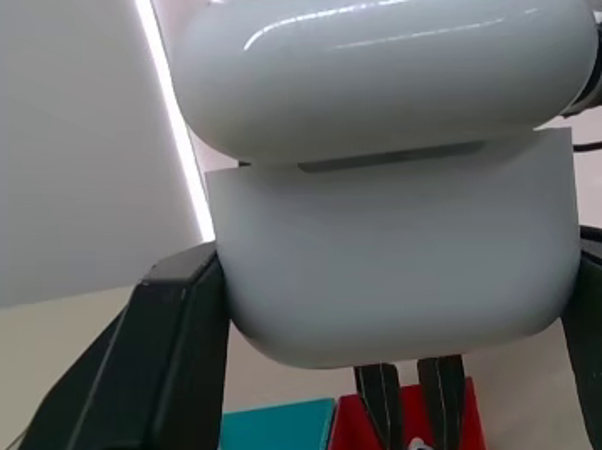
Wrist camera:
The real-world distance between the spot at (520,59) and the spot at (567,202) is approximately 0.021 m.
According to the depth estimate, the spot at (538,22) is 0.073 m from the camera.
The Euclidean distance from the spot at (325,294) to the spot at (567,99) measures 0.039 m.
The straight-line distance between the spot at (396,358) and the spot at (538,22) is 0.047 m.
